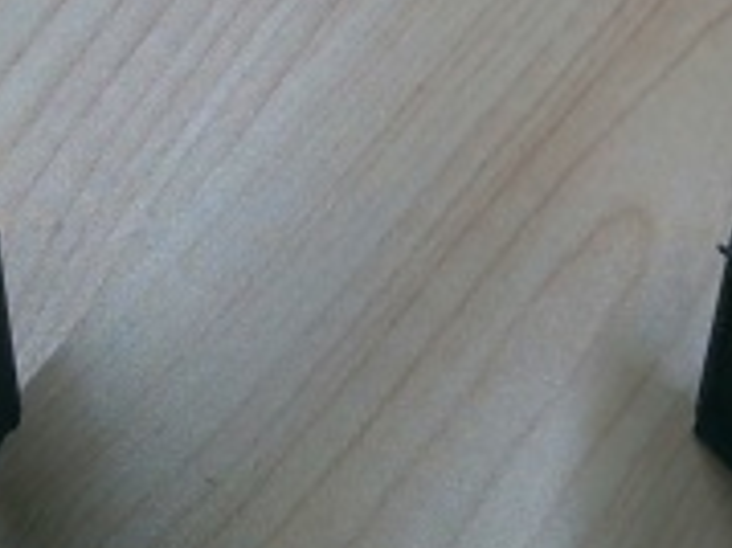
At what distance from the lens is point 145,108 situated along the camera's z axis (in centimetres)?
11.7

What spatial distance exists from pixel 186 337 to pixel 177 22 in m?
0.048

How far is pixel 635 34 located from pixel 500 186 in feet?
0.108

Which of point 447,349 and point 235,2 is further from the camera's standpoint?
point 235,2

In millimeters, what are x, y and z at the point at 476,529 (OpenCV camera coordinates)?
(12, 28, 97)

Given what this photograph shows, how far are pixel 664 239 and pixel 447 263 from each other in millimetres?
28

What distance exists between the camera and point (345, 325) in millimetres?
106

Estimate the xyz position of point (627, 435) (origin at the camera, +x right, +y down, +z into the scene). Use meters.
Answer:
(0.029, 0.018, 0.103)

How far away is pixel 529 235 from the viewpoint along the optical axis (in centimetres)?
11.3

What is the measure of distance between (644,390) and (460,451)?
0.076 ft

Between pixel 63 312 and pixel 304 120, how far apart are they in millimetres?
40

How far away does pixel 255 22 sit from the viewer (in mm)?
125

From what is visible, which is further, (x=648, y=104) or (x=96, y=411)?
(x=648, y=104)

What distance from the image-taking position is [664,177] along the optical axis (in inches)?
4.66

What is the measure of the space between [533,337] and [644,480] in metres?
0.020

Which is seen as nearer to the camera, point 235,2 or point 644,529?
point 644,529

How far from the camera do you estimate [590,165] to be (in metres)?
0.118

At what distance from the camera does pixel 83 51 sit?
0.121 m

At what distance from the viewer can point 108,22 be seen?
123 mm

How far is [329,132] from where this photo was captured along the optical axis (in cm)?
11.8

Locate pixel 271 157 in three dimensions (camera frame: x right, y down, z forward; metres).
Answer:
(-0.012, -0.015, 0.115)
